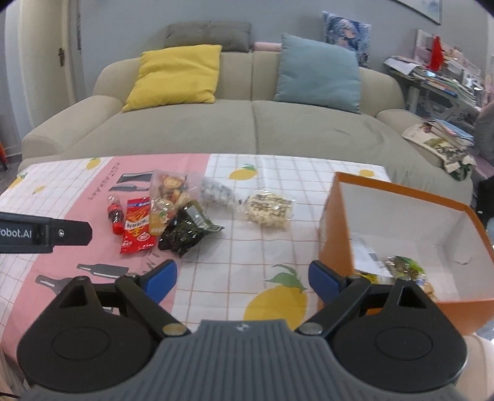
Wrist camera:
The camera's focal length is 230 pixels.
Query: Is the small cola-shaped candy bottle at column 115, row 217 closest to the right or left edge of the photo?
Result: left
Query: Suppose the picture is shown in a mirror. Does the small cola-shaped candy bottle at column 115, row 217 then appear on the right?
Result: yes
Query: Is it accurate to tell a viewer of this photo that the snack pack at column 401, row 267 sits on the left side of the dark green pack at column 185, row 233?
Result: no
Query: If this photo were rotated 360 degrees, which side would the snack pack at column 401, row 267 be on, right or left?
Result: right
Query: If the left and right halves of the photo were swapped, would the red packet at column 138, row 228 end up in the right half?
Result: yes
